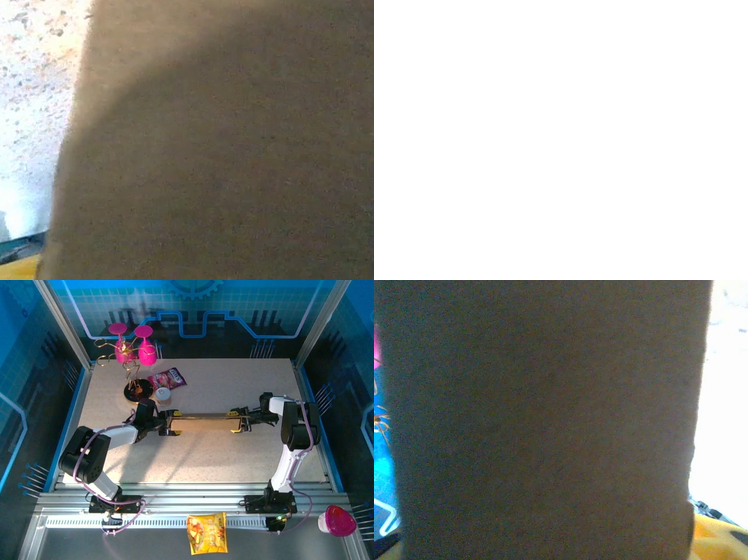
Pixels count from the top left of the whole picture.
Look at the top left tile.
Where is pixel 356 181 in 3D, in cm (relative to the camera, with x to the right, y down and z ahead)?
(2.1, 0.5, 5.4)

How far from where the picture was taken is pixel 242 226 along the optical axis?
0.05 meters

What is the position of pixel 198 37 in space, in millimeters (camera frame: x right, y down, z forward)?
(2, -13, 55)

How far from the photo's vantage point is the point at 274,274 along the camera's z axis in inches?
2.09

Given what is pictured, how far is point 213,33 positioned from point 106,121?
1.7cm

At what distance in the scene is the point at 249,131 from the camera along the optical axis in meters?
0.05

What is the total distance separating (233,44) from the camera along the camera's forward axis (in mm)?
54

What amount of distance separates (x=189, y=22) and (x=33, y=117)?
0.17 meters

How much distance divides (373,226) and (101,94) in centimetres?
3.7

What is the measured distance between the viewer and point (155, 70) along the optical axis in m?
0.05

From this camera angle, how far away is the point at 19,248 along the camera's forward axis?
717 millimetres

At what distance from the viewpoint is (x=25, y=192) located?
0.36 m

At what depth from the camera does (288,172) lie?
54 mm
